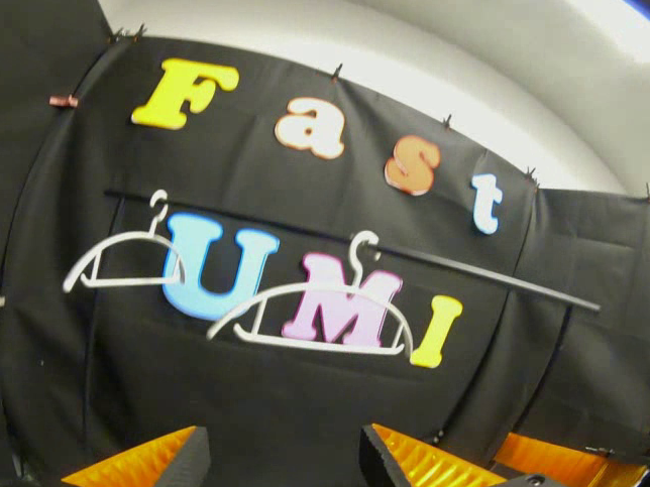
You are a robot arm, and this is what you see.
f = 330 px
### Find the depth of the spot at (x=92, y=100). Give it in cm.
77.2 centimeters

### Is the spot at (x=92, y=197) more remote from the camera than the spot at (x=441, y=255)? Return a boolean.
False

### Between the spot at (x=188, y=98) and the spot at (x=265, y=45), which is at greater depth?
The spot at (x=265, y=45)

